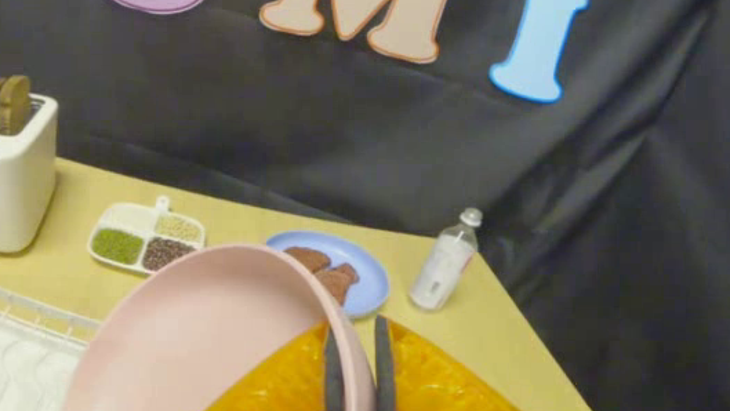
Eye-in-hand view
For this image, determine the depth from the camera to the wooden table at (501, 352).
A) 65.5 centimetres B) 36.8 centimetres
A

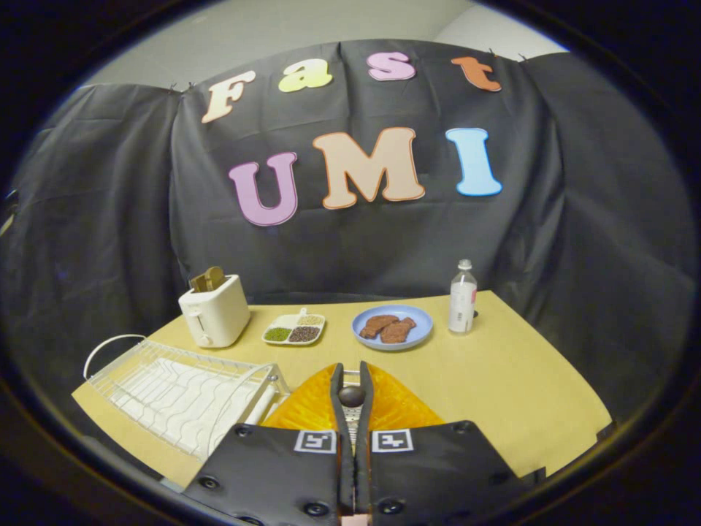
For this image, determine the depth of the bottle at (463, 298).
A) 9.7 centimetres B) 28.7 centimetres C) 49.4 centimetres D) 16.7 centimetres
C

